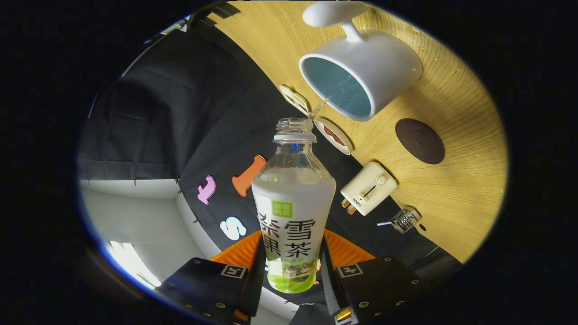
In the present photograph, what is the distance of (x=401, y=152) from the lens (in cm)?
27.3

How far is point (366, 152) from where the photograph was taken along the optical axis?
0.429 metres

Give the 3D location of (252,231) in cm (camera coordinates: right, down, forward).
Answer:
(-26.3, 47.2, 86.2)

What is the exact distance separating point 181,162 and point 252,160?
992 mm

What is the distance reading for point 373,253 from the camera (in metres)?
0.609

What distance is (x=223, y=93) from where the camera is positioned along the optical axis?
0.957 m

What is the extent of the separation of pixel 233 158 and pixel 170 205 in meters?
2.846

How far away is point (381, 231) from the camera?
611 mm

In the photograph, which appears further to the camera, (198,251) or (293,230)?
(198,251)

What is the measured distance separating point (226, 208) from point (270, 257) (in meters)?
1.007

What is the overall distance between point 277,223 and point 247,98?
1.159 metres

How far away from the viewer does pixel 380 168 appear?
0.384 meters

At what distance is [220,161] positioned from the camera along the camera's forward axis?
101.6 centimetres

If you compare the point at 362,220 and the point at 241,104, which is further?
the point at 241,104

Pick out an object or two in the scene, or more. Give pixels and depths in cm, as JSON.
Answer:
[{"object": "cream toaster", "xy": [368, 188], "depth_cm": 38.9}]

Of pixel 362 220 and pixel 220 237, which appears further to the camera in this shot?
pixel 220 237

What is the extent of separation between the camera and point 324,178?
0.302 ft

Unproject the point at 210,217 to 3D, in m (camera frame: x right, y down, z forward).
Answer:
(-0.702, 0.482, 1.051)
